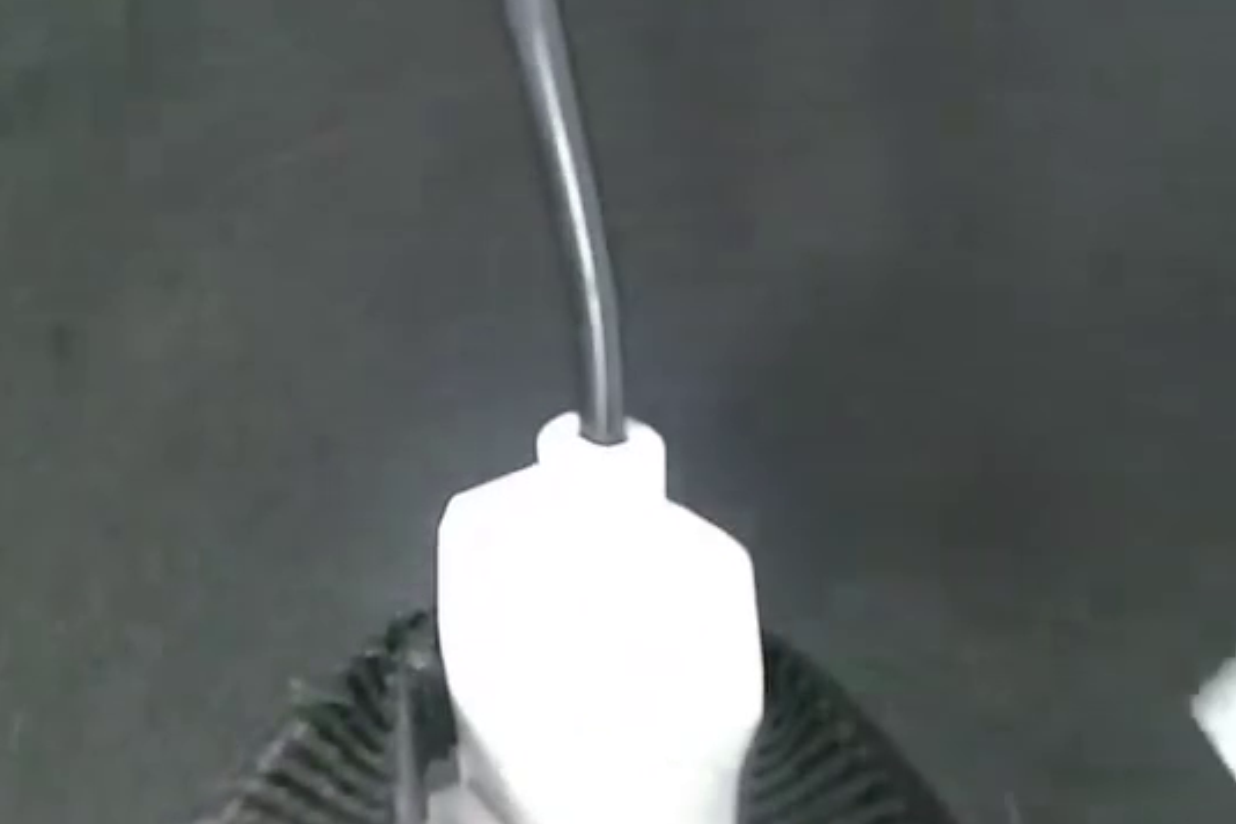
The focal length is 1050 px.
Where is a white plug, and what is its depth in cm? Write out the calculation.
Pixel: (621, 751)
Endpoints: (461, 736), (760, 686)
Apparent span = √((760 − 461)² + (736 − 686)²) = 303 px
True span ≈ 3.2 cm
Distance from the camera = focal length × true span / apparent span = 1050 × 3.2 / 303 = 11.1 cm
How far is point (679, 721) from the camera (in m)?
0.10
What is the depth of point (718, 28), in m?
0.13
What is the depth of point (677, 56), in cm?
13.5
